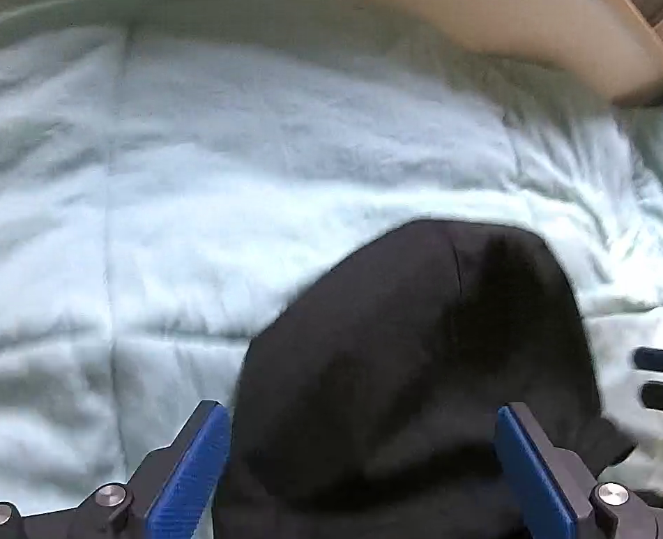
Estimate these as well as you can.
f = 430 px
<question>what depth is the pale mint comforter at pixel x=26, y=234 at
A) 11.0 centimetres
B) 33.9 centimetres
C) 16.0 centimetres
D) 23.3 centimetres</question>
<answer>C</answer>
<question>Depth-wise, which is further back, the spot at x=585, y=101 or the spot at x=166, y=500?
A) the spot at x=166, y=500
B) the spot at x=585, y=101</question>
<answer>B</answer>
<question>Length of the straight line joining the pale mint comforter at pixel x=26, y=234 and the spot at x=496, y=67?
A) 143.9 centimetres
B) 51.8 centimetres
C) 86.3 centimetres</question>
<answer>B</answer>
